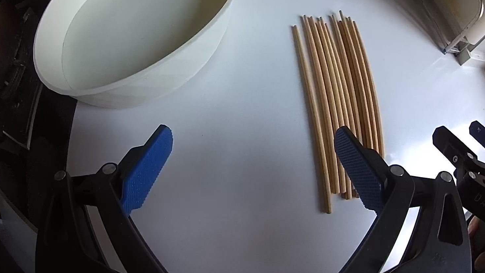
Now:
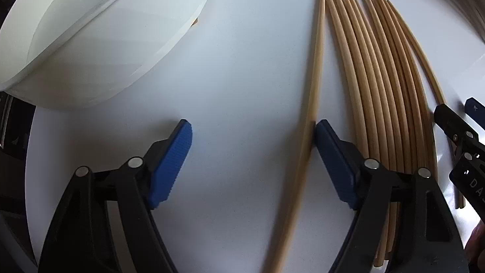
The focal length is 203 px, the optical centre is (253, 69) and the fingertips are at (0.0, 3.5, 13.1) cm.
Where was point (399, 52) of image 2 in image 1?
[356, 71]
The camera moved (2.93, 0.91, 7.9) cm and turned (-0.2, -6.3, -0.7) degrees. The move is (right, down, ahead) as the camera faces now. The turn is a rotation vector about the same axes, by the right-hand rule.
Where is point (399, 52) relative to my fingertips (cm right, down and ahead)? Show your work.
In image 1: (356, 71)
Lens distortion: too large to triangulate
Depth by eye ≈ 14.4 cm
Right of the camera ≈ 12.9 cm
Down from the camera ≈ -1.5 cm
From the fingertips = (right, down, depth) − fingertips = (12.9, -1.5, 14.4) − (0.0, 3.5, 13.1) = (12.9, -5.0, 1.3) cm
Between the fingers? no
